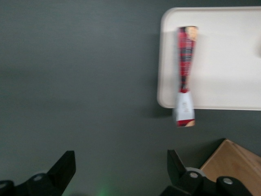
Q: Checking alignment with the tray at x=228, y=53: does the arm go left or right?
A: Right.
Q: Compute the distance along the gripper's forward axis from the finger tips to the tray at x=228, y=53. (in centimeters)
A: Around 28.3 centimeters.
